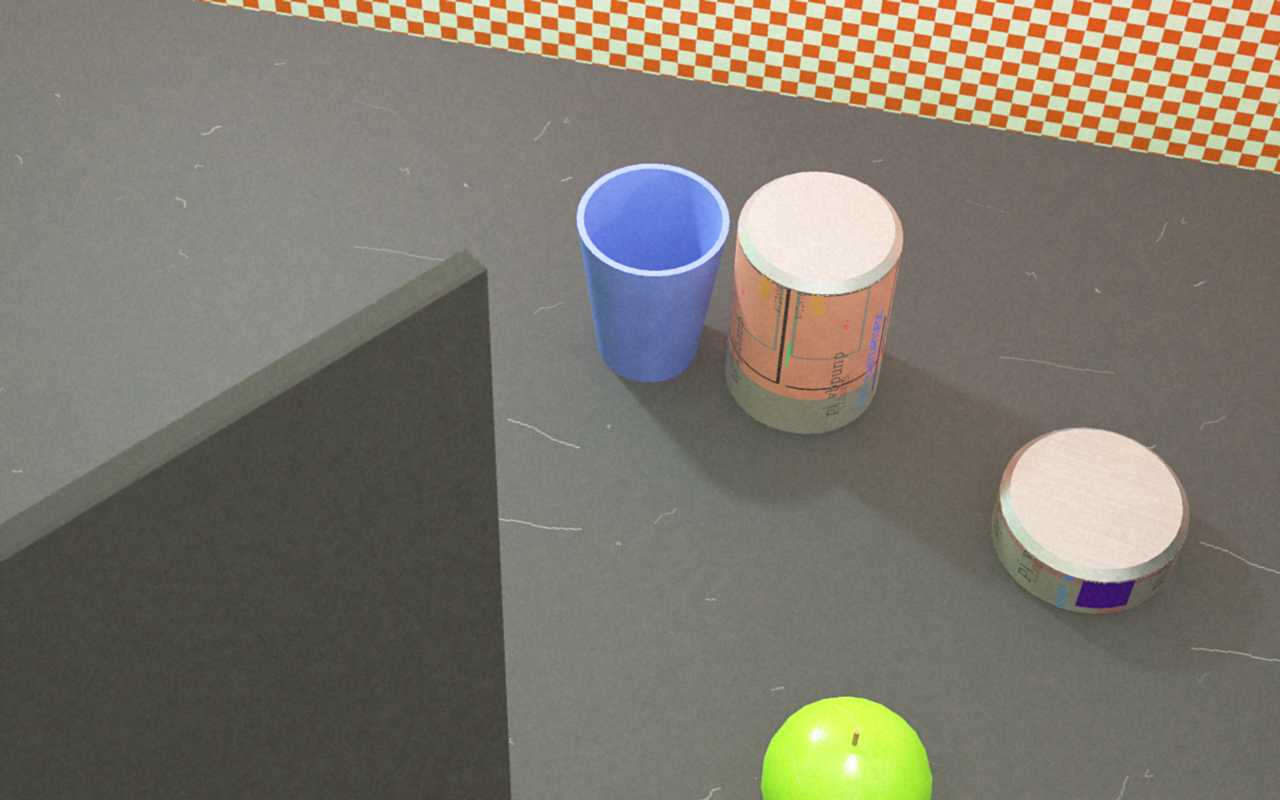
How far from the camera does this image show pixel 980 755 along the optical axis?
92.7cm

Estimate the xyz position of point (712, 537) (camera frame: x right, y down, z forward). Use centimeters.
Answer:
(3.3, 6.3, 99.3)

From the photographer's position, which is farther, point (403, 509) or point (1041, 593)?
point (1041, 593)

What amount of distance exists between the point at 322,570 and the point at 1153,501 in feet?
1.816

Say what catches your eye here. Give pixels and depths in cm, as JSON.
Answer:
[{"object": "cup", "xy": [651, 237], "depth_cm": 104.3}]

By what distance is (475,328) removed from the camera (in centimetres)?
48.6

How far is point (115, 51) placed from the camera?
118.1 centimetres

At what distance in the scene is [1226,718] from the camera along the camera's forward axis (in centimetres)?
94.2

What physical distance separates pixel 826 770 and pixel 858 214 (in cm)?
25.9

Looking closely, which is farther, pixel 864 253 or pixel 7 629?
pixel 864 253

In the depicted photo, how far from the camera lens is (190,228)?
110.3 centimetres

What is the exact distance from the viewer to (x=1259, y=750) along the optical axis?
36.70 inches

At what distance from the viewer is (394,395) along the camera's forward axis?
0.481m

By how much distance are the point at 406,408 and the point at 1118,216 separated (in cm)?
71.1

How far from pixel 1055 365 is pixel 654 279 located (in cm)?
21.9

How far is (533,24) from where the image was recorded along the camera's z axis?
128.3 cm

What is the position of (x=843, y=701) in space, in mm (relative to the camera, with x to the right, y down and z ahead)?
(83, 122, 877)

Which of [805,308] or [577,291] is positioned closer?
[805,308]
